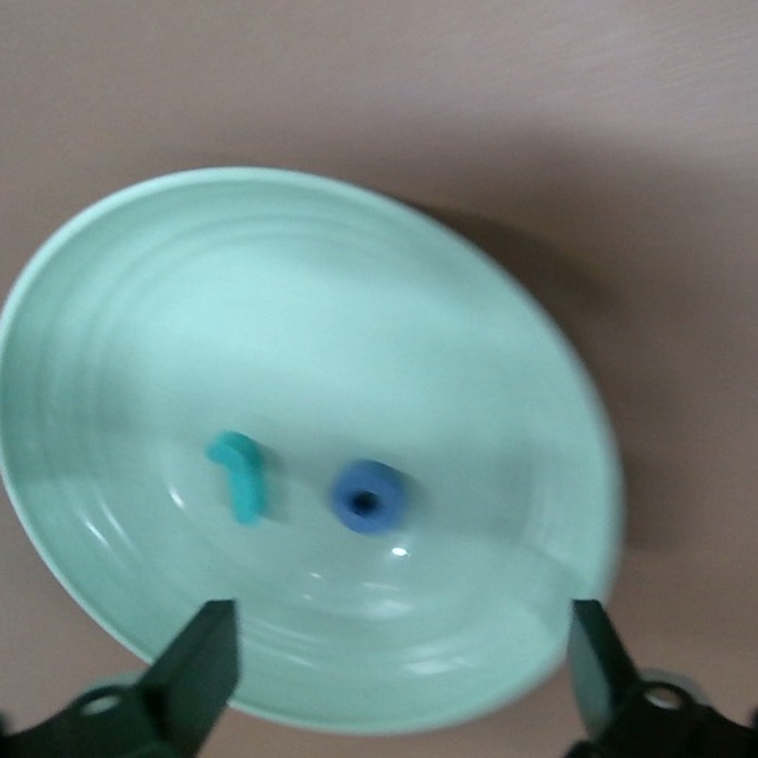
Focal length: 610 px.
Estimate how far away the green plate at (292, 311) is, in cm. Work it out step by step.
Real size ≈ 19.1 cm
Edge pixels: (10, 295), (592, 596)
Size in pixels = sqrt((592 - 10)^2 + (596 - 295)^2) = 655 px
Depth = focal length * real size / size in pixels = 610 * 19.1 / 655 = 17.8 cm
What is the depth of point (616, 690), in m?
0.12
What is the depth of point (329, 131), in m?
0.17
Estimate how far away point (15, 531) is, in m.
0.25
